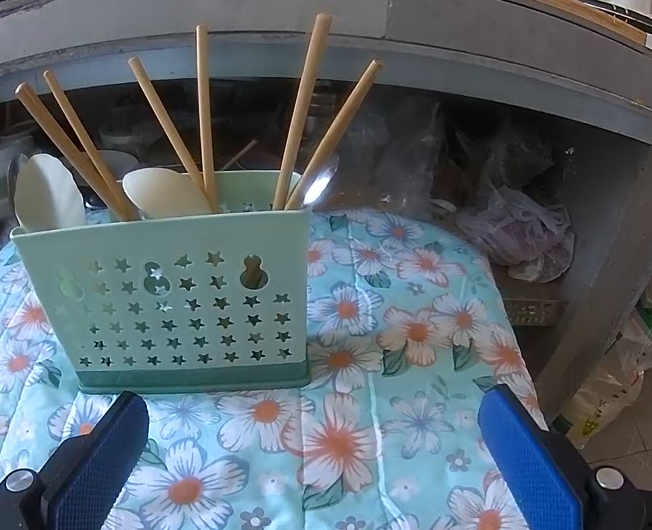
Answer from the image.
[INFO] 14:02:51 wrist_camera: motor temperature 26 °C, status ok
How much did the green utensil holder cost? I can't tell the holder's price from a photo.
For the point at 316,507 and the point at 450,382, which is farther from the camera? Tell me briefly. It's the point at 450,382.
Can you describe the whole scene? A pale green holder with cut-out shapes stands on a light blue cloth, holding wooden sticks and several spoon-like utensils. Behind it is a dim, cluttered space under a grey surface, with crumpled plastic bags on the right. Two gripper fingers with blue pads show at the bottom of the view.
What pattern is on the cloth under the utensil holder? A floral print
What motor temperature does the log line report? 26 °C
